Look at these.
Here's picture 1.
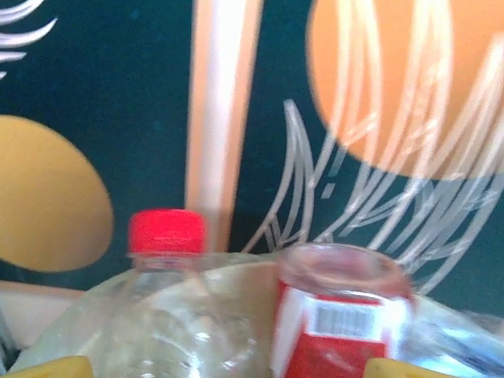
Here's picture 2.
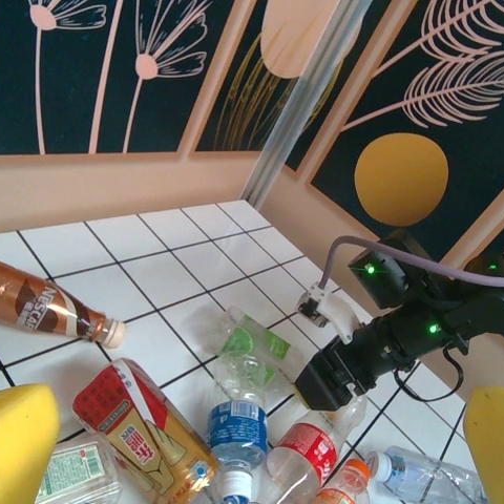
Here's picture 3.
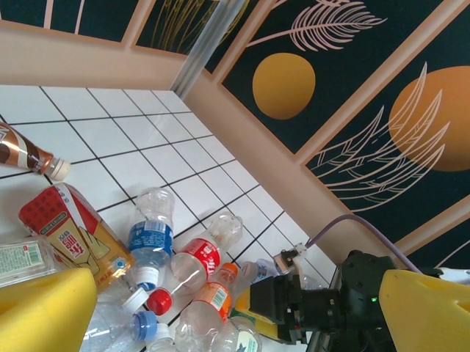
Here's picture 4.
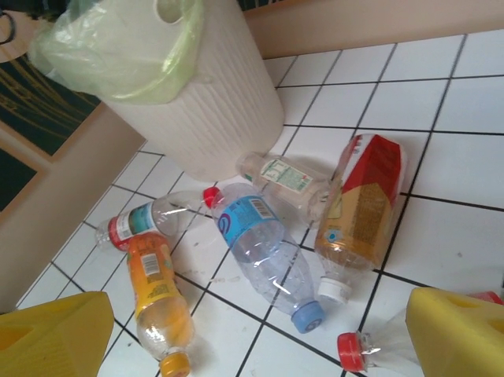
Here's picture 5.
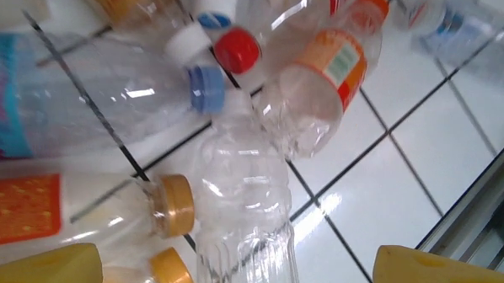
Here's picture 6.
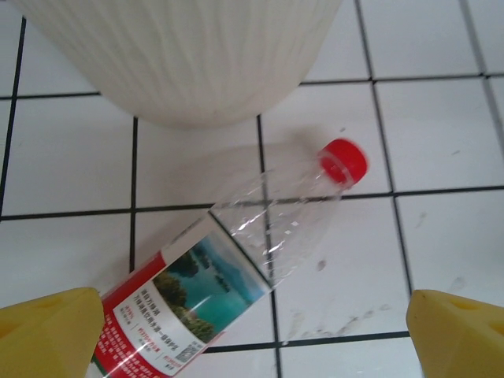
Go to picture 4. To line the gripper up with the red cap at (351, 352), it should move 8.0 cm to the right and 16.0 cm down.
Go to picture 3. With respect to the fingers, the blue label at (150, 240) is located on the left.
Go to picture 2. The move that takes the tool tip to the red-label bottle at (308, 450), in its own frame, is 5.2 cm to the right, 29.9 cm down and 22.4 cm forward.
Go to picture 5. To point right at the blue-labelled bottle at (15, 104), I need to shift 10.6 cm to the left and 1.7 cm up.
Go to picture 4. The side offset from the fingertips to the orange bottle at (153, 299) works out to 11.9 cm to the left.
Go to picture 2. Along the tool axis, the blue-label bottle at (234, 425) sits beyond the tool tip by 22.6 cm.
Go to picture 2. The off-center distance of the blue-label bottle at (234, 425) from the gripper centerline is 2.3 cm to the left.
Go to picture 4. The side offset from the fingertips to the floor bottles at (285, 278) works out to 3.1 cm to the right.
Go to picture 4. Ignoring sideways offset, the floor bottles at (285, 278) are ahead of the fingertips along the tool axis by 17.5 cm.
